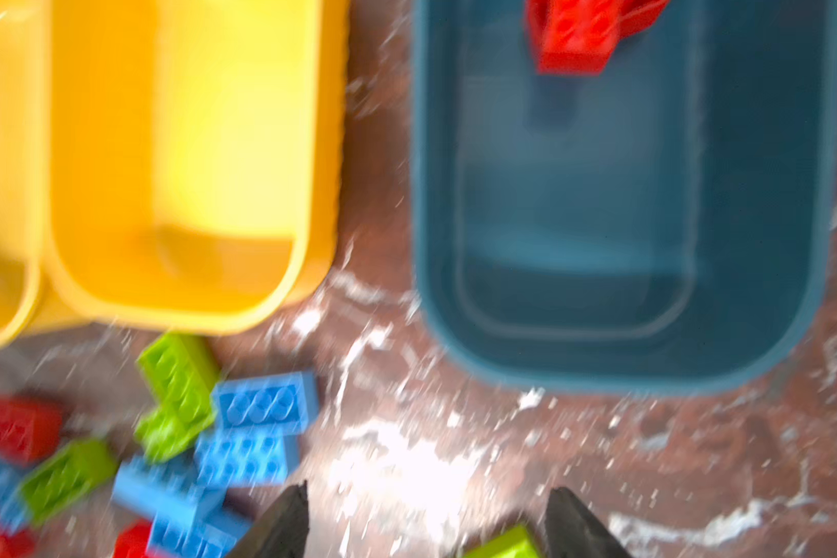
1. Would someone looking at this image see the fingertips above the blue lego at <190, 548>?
Yes.
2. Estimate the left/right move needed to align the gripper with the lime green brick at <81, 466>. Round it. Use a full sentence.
The lateral move that lines the hand up with the lime green brick at <81, 466> is 25 cm left.
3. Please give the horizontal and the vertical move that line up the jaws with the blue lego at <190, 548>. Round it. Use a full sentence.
Getting the TCP in line with the blue lego at <190, 548> takes 16 cm left and 17 cm down.
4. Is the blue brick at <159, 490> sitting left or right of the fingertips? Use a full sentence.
The side of the gripper that the blue brick at <159, 490> is on is the left.
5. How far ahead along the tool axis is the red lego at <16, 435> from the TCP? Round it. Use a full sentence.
For the fingertips to be even with the red lego at <16, 435>, the arm must advance 14 cm.
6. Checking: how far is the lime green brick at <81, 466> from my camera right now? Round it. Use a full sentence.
The distance between the lens and the lime green brick at <81, 466> is 26 cm.
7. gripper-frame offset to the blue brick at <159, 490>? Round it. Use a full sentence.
The hand-frame displacement from the fingertips to the blue brick at <159, 490> is 18 cm left, 12 cm down and 10 cm forward.
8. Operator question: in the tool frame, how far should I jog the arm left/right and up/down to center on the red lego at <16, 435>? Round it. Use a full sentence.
In the gripper frame, pointing the fingers straight at the red lego at <16, 435> calls for a shift of 31 cm left and 12 cm down.
